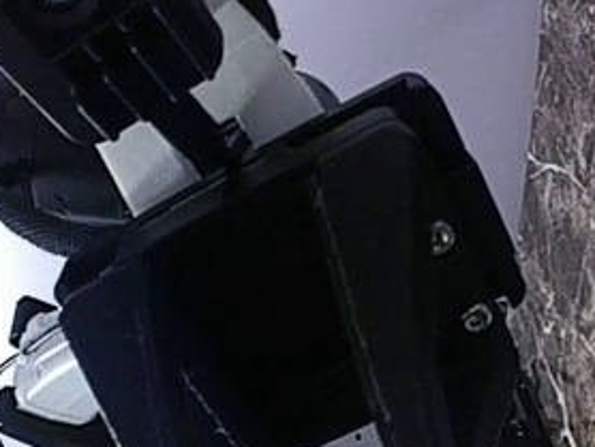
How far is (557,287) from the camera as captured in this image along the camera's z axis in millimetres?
583

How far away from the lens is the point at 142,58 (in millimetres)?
139

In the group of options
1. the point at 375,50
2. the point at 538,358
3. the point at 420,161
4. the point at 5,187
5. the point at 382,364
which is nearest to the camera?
the point at 382,364

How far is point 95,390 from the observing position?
12.9cm

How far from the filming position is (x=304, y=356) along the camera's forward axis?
17.1cm

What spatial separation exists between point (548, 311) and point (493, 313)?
48.5 cm

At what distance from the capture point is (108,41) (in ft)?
0.436

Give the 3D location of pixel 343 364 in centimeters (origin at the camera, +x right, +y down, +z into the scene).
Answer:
(1.1, 3.3, 17.0)

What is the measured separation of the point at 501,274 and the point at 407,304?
68 mm

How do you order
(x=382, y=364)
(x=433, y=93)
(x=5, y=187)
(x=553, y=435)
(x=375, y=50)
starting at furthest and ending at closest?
(x=375, y=50)
(x=553, y=435)
(x=5, y=187)
(x=433, y=93)
(x=382, y=364)

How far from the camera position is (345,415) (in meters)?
0.172

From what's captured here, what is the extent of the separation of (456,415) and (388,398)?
0.110 ft

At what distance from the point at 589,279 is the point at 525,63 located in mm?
269

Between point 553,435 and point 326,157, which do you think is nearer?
point 326,157

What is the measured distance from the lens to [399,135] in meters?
0.136

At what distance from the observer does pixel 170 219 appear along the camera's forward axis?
0.520 ft

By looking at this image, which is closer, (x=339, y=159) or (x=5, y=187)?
(x=339, y=159)

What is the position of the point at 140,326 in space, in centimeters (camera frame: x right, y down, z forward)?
(-3.0, 1.9, 13.8)

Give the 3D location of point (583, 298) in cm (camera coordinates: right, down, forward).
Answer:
(21.5, 5.5, 52.3)

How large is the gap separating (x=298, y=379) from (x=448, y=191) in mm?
56

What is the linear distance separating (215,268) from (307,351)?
0.103 ft

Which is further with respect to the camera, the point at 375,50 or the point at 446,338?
the point at 375,50

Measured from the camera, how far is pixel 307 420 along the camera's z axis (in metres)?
0.173
